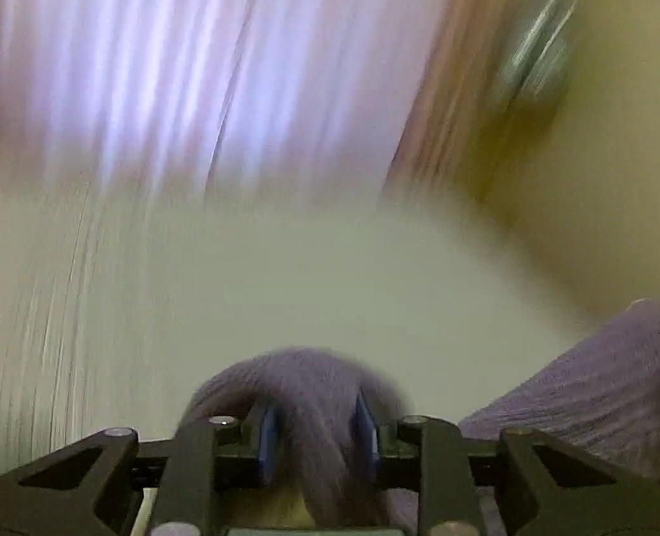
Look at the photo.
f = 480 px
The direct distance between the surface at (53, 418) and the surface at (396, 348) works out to 519 mm.
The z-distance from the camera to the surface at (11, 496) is 59 mm.
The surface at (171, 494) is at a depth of 69 mm.
